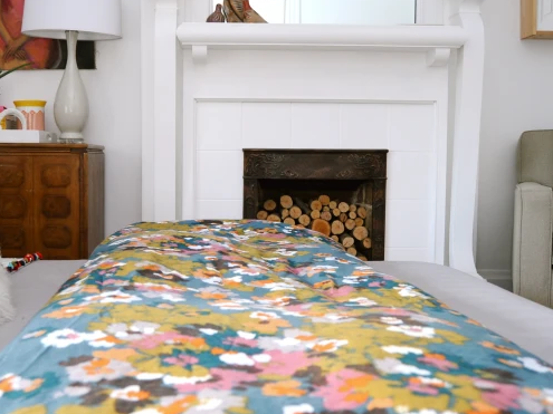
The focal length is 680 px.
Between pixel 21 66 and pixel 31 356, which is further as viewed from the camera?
pixel 21 66

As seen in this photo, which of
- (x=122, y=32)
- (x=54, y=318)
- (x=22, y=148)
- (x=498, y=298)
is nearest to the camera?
(x=54, y=318)

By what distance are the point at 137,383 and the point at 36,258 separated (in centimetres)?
124

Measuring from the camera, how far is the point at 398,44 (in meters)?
3.25

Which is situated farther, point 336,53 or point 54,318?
point 336,53

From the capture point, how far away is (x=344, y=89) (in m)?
3.39

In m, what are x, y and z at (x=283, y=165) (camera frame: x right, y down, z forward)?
(0.03, -0.20, 3.35)

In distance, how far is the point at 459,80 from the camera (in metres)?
3.36

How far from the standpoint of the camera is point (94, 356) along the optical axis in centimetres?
71

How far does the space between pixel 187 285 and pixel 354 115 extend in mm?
2416

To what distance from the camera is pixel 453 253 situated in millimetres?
3393

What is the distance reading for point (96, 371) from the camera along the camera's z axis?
2.22ft

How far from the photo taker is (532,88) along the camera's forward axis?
12.2 ft

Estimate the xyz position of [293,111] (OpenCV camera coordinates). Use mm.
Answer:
(80, -470, 3366)

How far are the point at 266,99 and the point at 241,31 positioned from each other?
0.36 metres

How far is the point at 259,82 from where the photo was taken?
3.34 m

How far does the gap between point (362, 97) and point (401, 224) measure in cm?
66

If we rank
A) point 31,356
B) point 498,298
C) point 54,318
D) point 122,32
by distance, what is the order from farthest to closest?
point 122,32 → point 498,298 → point 54,318 → point 31,356

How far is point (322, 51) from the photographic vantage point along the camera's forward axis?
3373 millimetres

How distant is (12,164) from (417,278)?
1.99m

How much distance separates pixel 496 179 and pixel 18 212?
95.7 inches

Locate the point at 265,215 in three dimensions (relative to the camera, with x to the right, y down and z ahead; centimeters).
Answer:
(-6, 4, 344)
